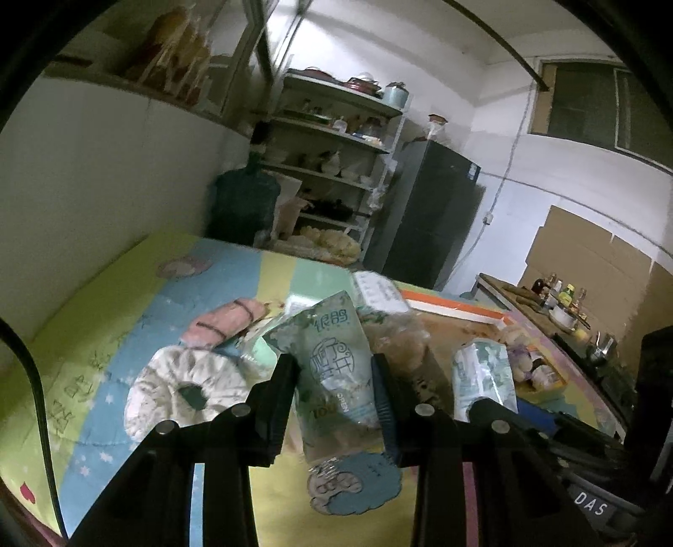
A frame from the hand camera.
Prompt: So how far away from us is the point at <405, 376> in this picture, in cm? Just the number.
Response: 22.0

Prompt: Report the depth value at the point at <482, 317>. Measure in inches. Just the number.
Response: 18.2

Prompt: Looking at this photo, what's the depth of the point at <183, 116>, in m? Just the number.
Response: 0.390

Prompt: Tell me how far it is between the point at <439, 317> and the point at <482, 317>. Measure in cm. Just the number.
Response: 12.0

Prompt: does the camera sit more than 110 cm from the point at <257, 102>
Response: Yes.

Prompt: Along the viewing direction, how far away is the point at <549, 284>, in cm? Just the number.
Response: 121.9

